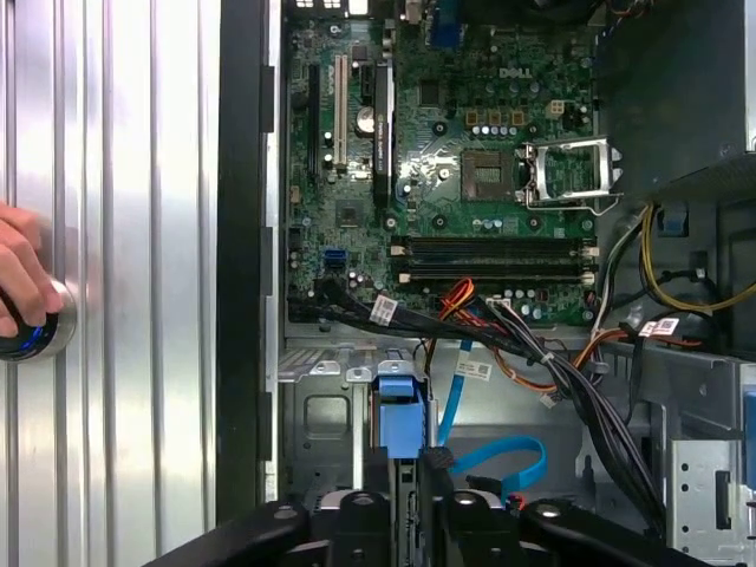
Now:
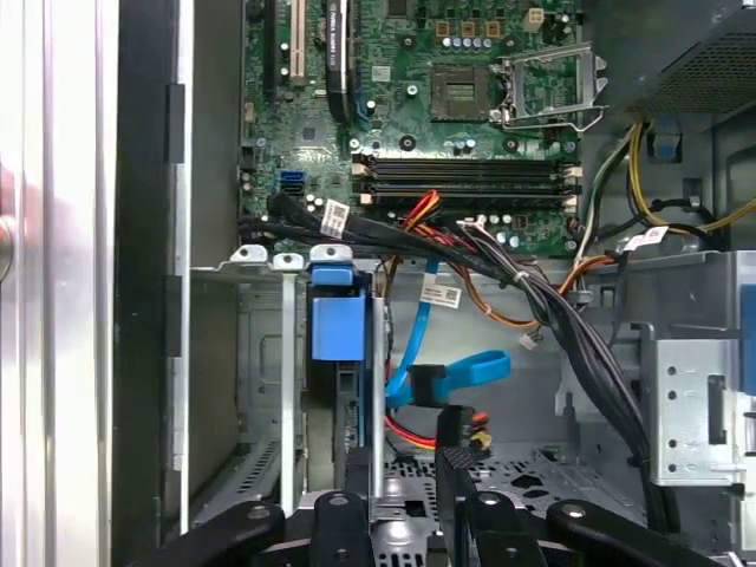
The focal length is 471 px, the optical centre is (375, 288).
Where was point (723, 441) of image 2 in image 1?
[728, 526]
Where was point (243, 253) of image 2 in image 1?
[320, 367]
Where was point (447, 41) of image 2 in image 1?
[476, 129]
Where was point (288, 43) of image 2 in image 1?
[332, 132]
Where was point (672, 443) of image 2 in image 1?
[685, 529]
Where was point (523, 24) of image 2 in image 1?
[545, 112]
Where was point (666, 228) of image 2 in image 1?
[677, 318]
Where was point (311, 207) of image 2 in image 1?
[353, 283]
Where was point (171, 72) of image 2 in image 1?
[261, 217]
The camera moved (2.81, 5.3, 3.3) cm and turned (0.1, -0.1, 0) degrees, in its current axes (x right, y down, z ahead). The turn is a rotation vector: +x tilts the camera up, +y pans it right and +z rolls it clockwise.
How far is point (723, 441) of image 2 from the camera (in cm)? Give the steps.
In image 1: (728, 526)
Lens distortion: small
Corrected for the turn = (728, 526) rotated by (-0.1, 0.1, 0) degrees = (730, 527)
Shift in y = 527 - 441 = 86 px
Pixels from centre = 527 - 288 = 239 px
Depth = (focal length · move down - pixels from centre · move ahead) / shift = (471 · 5.3 - 239 · 3.3) / 86 = (2496.3 - 788.7) / 86 = 1707.6 / 86 = 19.9 cm
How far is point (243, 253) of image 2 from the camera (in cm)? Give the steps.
In image 1: (320, 367)
Lens distortion: small
Corrected for the turn = (320, 367) rotated by (-0.1, 0.1, 0) degrees = (321, 368)
Shift in y = 368 - 253 = 115 px
Pixels from centre = 368 - 288 = 80 px
Depth = (focal length · move down - pixels from centre · move ahead) / shift = (471 · 5.3 - 80 · 3.3) / 115 = (2496.3 - 264) / 115 = 2232.3 / 115 = 19.4 cm
